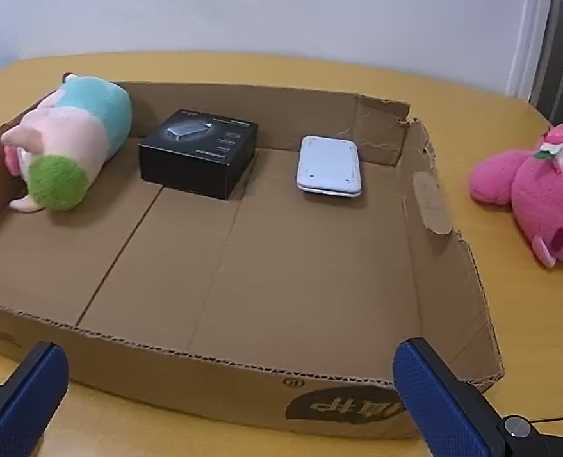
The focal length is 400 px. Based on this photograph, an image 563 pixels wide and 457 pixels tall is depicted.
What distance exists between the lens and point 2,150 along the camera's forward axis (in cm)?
33.3

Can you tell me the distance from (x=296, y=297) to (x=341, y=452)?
4.91 inches

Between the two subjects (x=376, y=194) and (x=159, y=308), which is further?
(x=376, y=194)

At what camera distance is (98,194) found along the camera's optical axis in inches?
14.91

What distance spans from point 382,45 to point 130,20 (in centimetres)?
59.1

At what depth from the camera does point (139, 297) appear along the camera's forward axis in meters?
0.28

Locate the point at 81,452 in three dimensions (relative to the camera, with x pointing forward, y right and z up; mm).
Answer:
(192, -120, -142)

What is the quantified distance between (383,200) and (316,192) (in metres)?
0.07

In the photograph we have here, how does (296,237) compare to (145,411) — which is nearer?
(145,411)

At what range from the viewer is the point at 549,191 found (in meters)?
0.33

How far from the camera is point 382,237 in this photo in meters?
0.36

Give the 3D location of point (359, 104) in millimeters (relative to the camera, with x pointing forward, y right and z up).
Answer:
(436, 93, 142)

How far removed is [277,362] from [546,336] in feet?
0.81

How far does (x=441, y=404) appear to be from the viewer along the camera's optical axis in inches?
3.26

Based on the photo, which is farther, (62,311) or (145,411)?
(62,311)

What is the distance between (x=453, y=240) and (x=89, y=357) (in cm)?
24.9

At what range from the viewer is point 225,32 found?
32.04 inches

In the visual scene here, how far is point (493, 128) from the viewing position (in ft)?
2.08

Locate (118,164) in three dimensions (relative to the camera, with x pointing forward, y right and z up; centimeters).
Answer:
(42.6, -18.9, 7.6)

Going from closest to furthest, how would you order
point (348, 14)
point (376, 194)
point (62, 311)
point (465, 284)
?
point (465, 284) → point (62, 311) → point (376, 194) → point (348, 14)

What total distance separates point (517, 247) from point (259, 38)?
698 millimetres

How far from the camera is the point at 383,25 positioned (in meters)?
0.77

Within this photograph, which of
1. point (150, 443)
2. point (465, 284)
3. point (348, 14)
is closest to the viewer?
point (150, 443)
